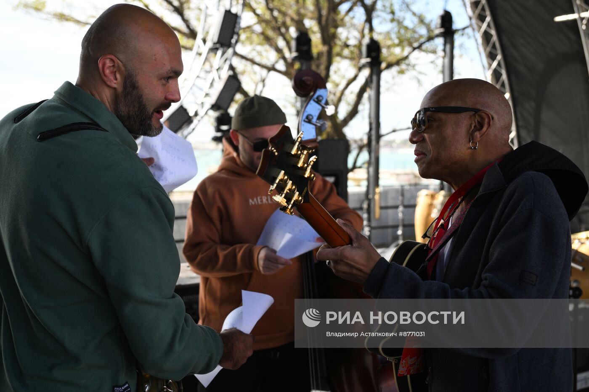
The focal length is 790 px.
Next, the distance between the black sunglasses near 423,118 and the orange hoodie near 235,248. 0.81 meters
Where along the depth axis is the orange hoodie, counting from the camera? 2.55 meters
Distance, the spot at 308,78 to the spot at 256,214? 0.50 meters
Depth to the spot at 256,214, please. 2.70 meters
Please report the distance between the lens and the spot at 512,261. 1.83 meters
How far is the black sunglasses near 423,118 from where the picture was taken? 2.07 meters
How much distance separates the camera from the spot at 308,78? 2.66 meters
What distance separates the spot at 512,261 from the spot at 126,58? 1.01 meters
